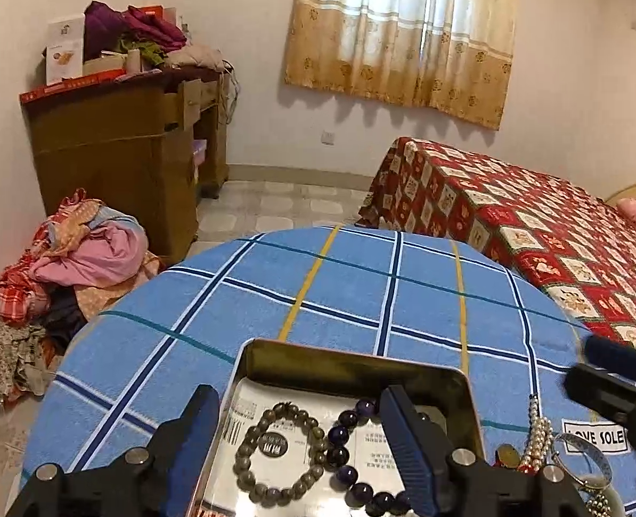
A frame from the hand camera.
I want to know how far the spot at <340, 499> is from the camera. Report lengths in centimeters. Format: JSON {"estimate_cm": 14.8}
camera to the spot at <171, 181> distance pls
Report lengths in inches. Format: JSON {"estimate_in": 42.1}
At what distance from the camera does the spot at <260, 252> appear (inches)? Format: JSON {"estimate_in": 13.5}
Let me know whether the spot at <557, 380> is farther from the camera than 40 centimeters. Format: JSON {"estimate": false}
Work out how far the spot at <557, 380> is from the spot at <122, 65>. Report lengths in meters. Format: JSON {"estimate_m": 1.388}
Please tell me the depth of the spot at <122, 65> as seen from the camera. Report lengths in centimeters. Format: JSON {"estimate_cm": 87.6}
